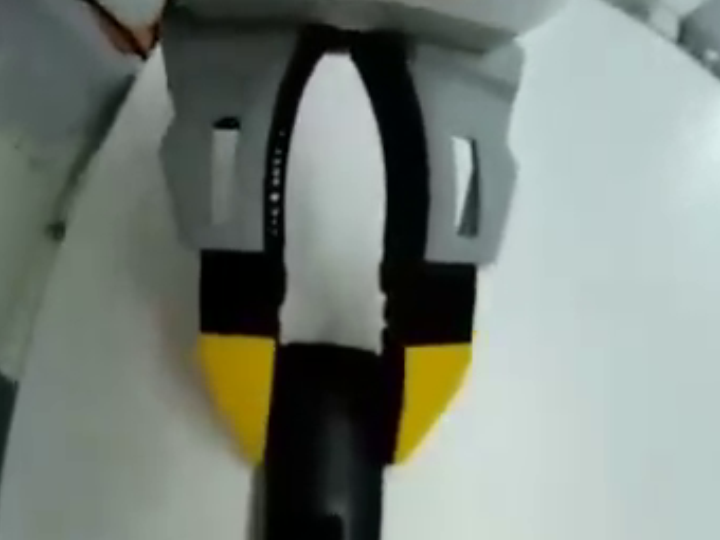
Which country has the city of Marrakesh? Morocco
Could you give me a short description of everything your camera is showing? My gripper reaches down into view, with grey fingers that have black bands and yellow tips. A black, rounded object lies between the fingertips, above a plain white surface. The surroundings past the edges of that surface are blurry and hard to make out.
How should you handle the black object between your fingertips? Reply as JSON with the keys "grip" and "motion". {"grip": "firm but gentle, with both fingertips pressing evenly on its sides", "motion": "slow and steady, so it does not slip or twist"}
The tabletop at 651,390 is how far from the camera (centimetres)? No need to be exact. 20
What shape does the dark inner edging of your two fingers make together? A tall, narrow arch
